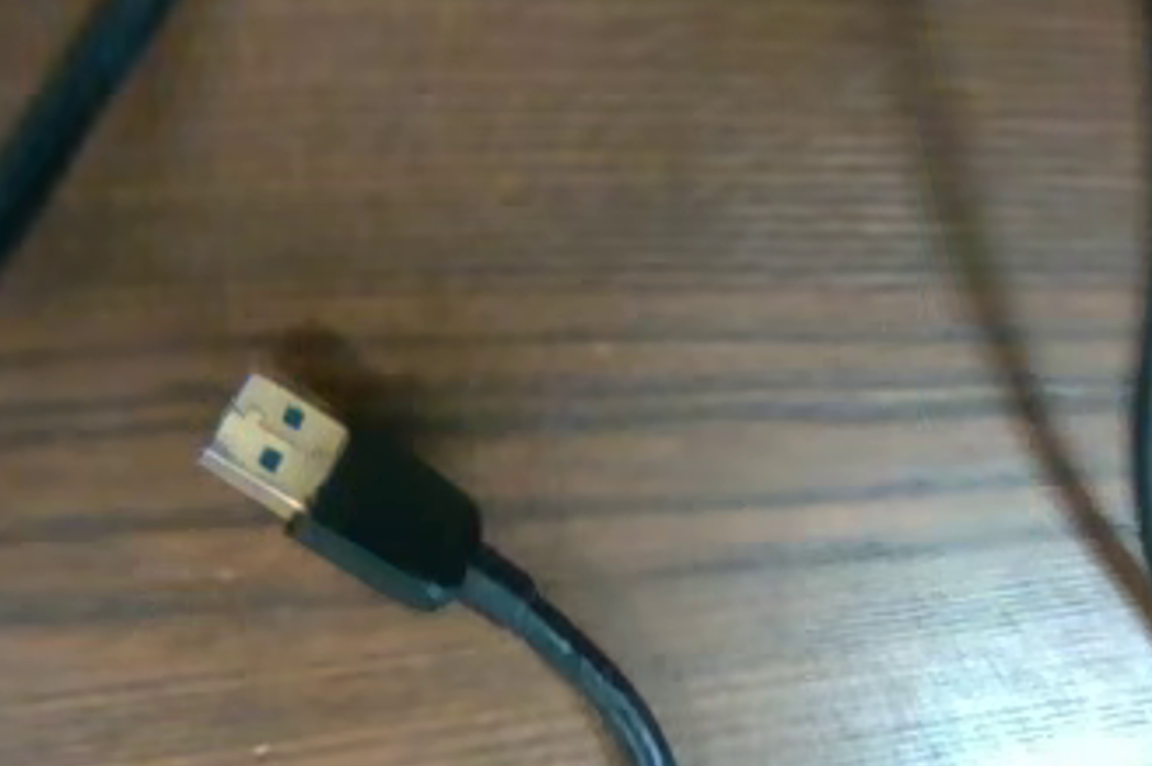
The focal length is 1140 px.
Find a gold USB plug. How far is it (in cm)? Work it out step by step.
Position in the image: (278, 442)
Edge pixels: (225, 411), (324, 477)
Span in the image = √((324 − 225)² + (477 − 411)²) = 119 px
Real span ≈ 1.3 cm
Depth = focal length × real span / span in the image = 1140 × 1.3 / 119 = 12.5 cm
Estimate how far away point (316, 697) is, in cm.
14.1
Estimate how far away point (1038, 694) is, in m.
0.17
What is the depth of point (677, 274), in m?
0.14
